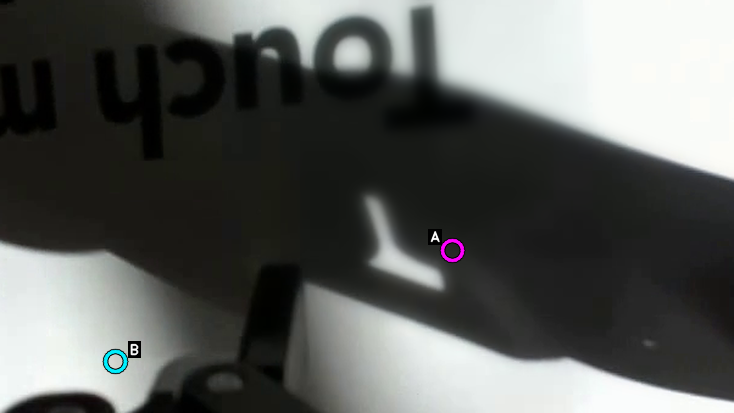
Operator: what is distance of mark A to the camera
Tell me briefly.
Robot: 166 mm from the camera.
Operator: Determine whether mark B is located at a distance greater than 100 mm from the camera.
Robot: Yes.
